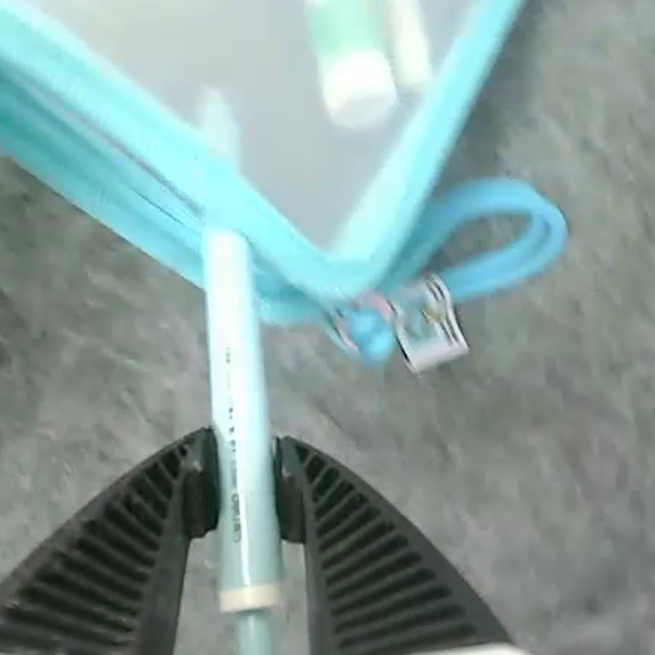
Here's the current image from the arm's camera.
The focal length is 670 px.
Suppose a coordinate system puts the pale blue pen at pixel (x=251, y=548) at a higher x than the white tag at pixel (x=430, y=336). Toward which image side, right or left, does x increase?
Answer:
left
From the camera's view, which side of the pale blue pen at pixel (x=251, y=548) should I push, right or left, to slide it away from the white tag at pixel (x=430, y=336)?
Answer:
right
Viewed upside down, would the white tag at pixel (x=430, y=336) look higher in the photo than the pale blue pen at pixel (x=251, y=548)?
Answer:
no
